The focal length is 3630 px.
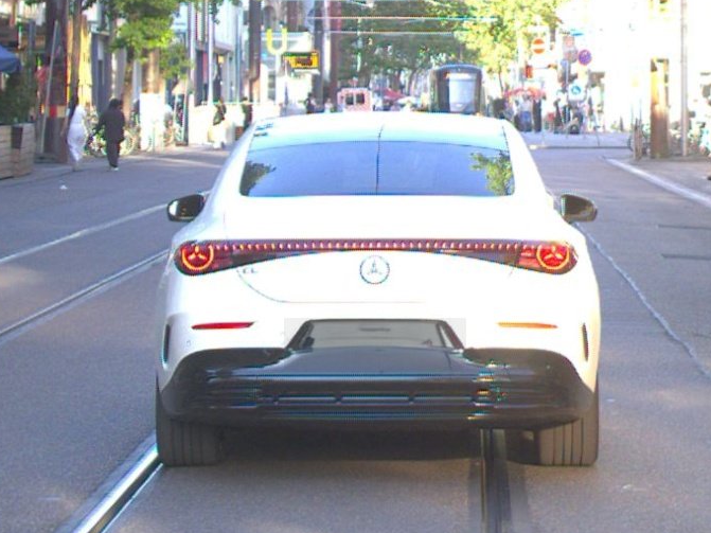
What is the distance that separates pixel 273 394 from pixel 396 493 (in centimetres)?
70

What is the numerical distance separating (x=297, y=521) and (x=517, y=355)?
1.25 metres

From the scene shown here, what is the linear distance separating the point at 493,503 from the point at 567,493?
0.49m

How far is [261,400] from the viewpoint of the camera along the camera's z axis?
13.9 meters

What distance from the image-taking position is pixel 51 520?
43.7ft

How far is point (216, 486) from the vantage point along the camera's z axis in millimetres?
14629

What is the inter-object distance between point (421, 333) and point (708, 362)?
25.9 ft

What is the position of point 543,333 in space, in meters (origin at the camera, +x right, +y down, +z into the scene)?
(0.72, 0.25, 13.85)

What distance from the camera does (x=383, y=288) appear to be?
45.5 ft

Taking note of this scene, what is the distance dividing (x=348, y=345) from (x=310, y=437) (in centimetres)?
48

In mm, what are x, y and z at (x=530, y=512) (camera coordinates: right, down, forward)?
(657, 919, 13661)

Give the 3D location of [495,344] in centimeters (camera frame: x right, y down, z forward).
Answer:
(53, 30, 1383)

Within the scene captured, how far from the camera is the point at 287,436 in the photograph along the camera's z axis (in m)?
14.2

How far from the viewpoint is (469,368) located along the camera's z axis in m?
13.7

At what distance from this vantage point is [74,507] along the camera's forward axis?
45.1ft

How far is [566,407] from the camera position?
13.8 metres

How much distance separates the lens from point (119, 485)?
1460cm
